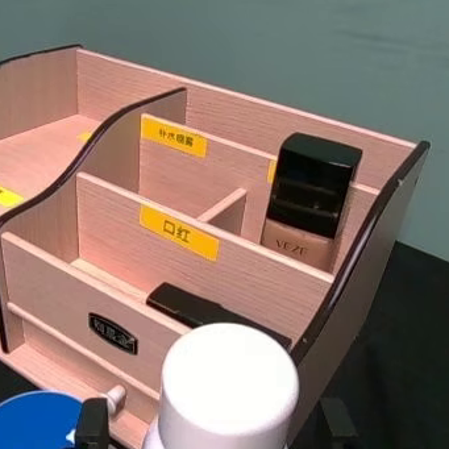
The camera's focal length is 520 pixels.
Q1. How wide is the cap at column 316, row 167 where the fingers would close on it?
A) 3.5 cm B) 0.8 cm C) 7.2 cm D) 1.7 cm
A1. A)

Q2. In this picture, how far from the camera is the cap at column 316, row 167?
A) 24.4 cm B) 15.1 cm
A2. A)

